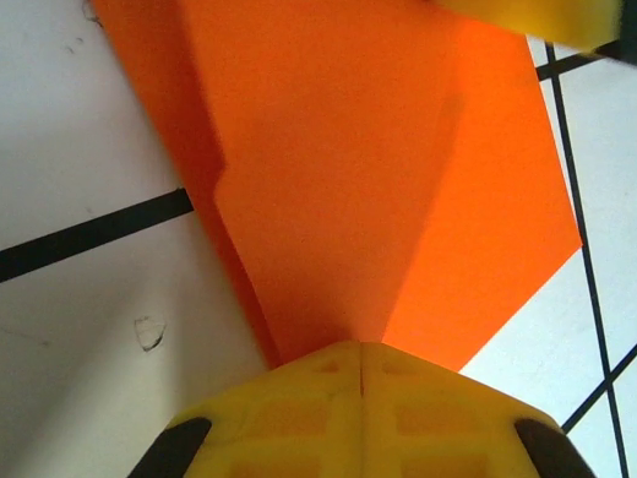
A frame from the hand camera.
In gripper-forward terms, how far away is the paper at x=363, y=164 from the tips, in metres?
0.020 metres

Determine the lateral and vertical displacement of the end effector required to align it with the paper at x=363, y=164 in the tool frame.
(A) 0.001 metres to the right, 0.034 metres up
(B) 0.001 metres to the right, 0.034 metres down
A

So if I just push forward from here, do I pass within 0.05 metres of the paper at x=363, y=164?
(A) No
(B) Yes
B

